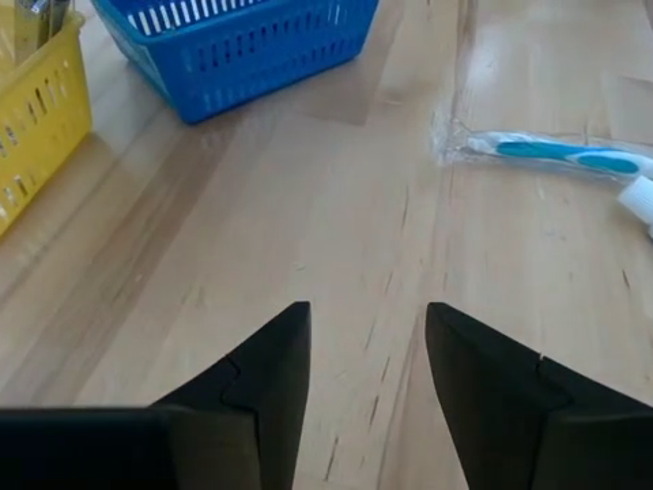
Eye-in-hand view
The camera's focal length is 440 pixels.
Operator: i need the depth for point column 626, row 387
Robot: 0.163 m
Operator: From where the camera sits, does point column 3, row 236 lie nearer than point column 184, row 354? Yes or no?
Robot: no
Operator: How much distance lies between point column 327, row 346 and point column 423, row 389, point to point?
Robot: 0.039 m
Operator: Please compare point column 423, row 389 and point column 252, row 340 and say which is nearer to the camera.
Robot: point column 252, row 340
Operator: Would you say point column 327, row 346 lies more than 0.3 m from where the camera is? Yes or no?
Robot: no
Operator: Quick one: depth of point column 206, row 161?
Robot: 0.228 m
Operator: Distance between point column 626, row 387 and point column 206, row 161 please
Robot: 0.211 m
